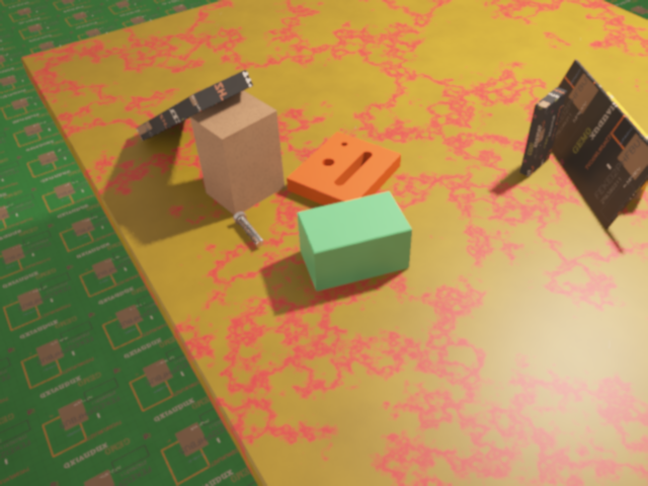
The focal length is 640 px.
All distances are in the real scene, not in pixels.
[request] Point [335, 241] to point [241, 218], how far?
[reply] approx. 12 cm
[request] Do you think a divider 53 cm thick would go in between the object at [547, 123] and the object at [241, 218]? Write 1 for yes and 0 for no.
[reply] 0
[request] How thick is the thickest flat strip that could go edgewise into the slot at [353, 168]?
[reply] approx. 1 cm
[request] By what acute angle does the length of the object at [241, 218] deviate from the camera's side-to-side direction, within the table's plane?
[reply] approx. 59°
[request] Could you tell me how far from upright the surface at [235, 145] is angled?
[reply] approx. 0°
